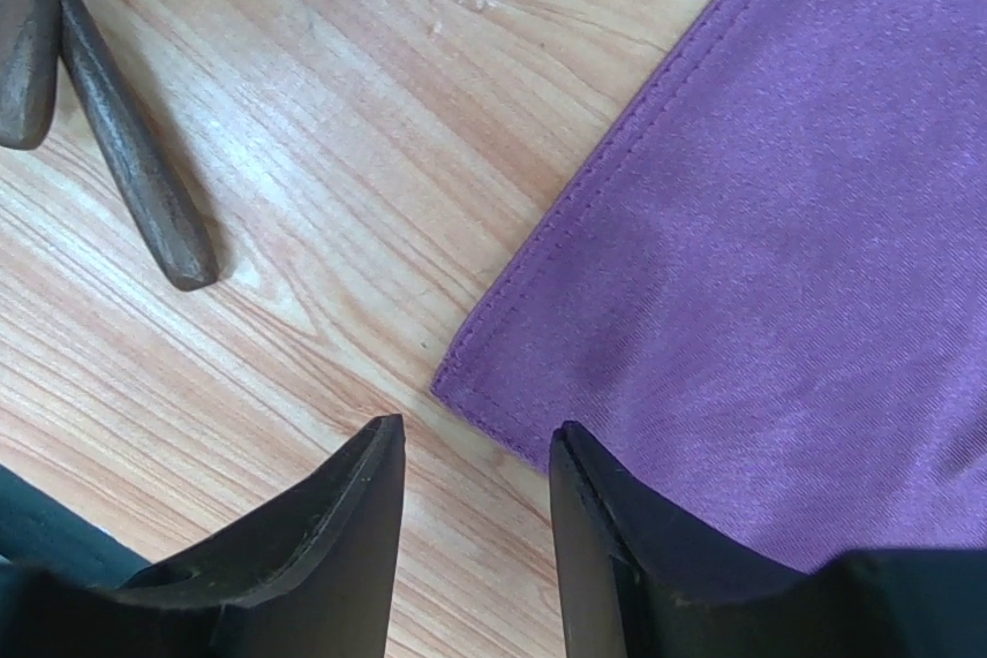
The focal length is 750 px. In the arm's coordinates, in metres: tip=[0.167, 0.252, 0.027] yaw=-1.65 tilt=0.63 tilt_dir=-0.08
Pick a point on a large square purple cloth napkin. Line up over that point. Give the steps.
Large square purple cloth napkin: pixel (858, 293)
Going straight down, the gripper lands at: (475, 409)
Error right in the image: about 0.081 m
Error up in the image: about 0.027 m
Image right, in the arm's axes = (cos(yaw), sin(yaw)) = (cos(-1.65), sin(-1.65)) = (-0.079, -0.997)
Image up, in the arm's axes = (-sin(yaw), cos(yaw)) = (0.997, -0.079)
Move = error right * image right + error up * image up = 0.081 * (-0.079, -0.997) + 0.027 * (0.997, -0.079) = (0.021, -0.083) m
New position = tip + move = (0.167, 0.252) + (0.021, -0.083) = (0.188, 0.169) m
Distance to move = sqrt(0.021^2 + (-0.083)^2) = 0.086 m
Lined up to begin with (within 0.02 m)? 0.086 >= 0.02, so no
